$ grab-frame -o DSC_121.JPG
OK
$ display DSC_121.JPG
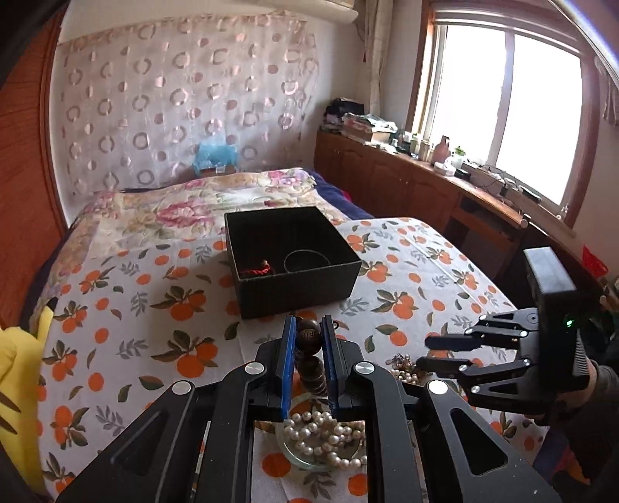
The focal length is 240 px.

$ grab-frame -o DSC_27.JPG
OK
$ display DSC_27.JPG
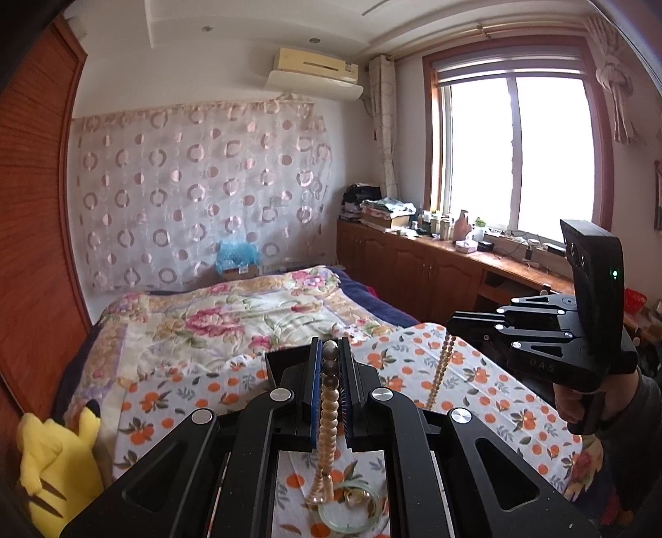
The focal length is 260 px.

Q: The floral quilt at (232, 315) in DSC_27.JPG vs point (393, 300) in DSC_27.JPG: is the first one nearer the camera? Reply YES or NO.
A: YES
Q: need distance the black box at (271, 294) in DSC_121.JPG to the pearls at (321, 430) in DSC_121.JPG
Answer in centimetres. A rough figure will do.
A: About 13 centimeters
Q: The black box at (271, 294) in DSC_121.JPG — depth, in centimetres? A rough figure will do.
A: About 22 centimeters
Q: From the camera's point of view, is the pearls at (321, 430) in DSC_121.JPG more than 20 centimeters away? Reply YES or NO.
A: NO
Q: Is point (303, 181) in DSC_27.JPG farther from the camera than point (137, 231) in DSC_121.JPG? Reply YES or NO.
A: YES
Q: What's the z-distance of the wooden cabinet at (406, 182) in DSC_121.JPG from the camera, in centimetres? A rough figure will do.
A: About 140 centimeters
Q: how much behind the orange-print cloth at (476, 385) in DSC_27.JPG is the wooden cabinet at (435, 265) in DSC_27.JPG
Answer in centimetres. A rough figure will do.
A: About 115 centimeters
